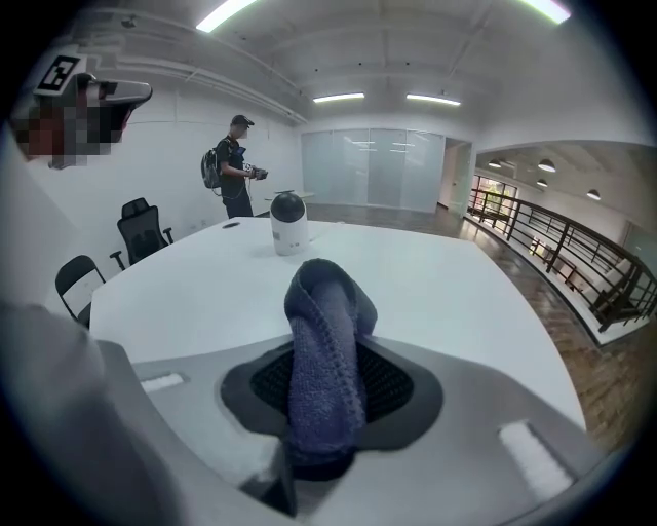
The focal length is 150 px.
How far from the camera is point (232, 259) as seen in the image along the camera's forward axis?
29.4 cm

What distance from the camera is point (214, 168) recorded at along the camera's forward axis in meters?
1.188

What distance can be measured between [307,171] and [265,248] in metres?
4.918

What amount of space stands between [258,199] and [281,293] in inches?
147.96

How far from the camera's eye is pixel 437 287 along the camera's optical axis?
0.685ft

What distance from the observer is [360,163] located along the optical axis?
12.892 ft

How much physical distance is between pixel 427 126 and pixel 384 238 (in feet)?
15.911

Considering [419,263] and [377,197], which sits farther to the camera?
[377,197]

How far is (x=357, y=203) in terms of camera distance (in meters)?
4.474

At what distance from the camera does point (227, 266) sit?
0.887ft

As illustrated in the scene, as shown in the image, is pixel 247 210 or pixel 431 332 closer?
pixel 431 332

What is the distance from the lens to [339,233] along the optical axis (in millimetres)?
389

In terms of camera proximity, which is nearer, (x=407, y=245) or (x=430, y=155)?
(x=407, y=245)

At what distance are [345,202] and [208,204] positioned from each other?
3.541 metres

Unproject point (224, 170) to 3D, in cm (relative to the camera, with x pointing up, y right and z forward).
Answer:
(83.0, -101.9, 117.4)

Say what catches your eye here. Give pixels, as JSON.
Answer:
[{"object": "cloth", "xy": [322, 340]}]

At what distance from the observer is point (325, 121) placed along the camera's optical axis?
3.576 metres

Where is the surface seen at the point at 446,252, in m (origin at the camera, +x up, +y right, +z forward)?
(0.014, 0.251, 0.302)
